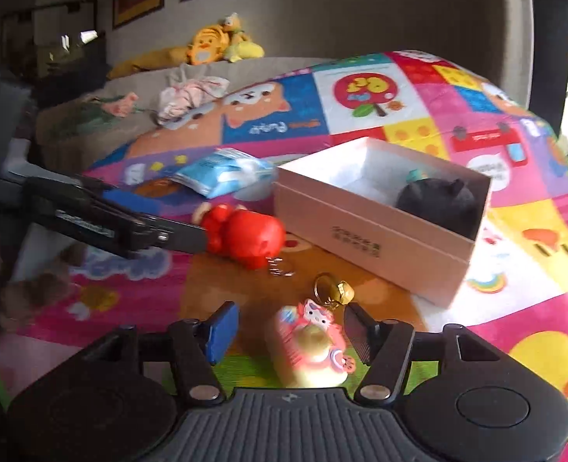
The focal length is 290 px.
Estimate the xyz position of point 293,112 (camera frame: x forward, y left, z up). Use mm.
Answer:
(524, -18, 226)

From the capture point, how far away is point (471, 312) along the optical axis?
0.21 metres

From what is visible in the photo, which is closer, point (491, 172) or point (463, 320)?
point (463, 320)

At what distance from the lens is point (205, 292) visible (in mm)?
238

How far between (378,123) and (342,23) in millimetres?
1029

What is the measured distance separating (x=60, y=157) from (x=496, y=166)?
6.537 ft

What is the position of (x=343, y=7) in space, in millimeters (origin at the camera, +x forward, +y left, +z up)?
(1076, -278, 1084)

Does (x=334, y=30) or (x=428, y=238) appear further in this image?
(x=334, y=30)

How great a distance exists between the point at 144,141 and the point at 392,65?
22.01 inches

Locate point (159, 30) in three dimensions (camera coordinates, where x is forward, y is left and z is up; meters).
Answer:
(1.560, 0.894, 1.430)

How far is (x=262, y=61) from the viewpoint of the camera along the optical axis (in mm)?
1222

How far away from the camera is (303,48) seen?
1.25 metres

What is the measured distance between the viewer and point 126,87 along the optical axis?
1.65 metres

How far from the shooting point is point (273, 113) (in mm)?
525

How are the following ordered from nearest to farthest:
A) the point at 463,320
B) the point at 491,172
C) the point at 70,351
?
1. the point at 70,351
2. the point at 463,320
3. the point at 491,172

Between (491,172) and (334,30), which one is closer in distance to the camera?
(491,172)

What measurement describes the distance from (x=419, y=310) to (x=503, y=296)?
10.1 centimetres

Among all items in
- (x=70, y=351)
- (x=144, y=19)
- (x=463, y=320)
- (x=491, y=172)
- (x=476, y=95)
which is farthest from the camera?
(x=144, y=19)

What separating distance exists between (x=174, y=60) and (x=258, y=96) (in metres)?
1.30

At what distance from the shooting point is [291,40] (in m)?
1.26

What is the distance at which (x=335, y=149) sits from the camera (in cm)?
35.7

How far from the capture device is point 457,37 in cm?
90.1

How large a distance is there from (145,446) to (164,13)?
229.3cm
